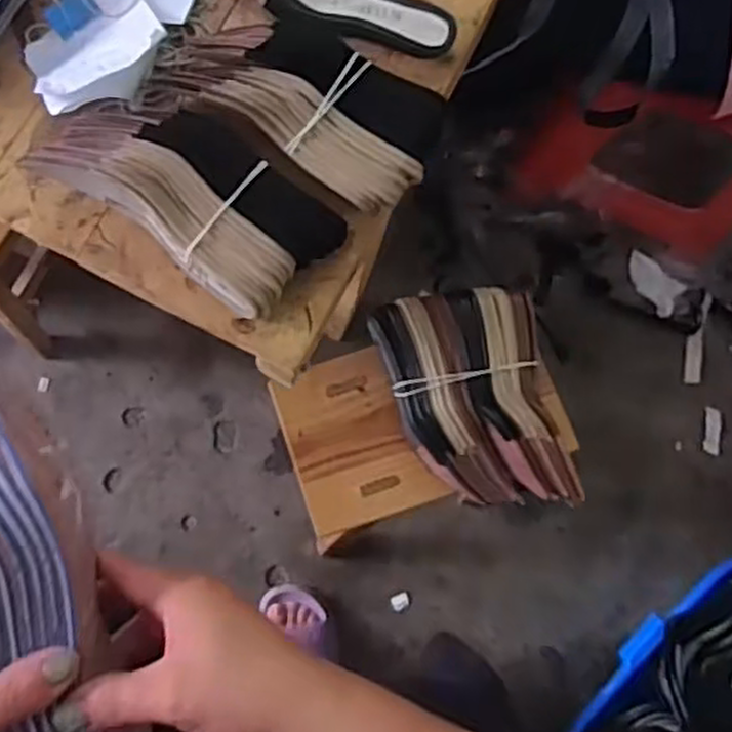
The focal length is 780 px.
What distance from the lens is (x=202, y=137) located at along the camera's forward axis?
0.65 m

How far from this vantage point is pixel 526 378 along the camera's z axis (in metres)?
0.92

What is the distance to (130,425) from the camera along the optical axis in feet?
4.45

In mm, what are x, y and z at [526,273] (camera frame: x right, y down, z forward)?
(287, -184, 1484)

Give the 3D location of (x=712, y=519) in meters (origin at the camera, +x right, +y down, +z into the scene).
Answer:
(0.564, 0.238, 1.445)

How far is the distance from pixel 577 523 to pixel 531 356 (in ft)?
1.86

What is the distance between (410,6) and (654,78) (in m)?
0.35

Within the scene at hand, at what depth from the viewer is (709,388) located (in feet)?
4.79

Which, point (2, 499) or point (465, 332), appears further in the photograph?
point (465, 332)

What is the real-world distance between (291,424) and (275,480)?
464 millimetres

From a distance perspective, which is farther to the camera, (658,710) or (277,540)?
(277,540)

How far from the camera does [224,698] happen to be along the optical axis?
1.217 feet

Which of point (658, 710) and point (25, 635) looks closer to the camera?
point (25, 635)

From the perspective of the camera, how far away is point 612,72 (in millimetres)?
949

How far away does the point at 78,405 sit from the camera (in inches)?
53.15

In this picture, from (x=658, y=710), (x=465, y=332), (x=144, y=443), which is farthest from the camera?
(x=144, y=443)

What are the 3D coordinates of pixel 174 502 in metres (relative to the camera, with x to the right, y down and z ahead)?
(-0.337, 0.225, 1.362)

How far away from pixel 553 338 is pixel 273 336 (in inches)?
34.11

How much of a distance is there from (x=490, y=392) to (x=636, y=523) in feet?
2.04

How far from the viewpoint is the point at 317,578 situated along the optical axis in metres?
1.36

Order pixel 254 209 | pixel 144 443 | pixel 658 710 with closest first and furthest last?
pixel 254 209 → pixel 658 710 → pixel 144 443

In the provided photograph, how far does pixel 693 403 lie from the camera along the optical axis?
146.0 cm

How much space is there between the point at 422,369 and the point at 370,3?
1.316 ft
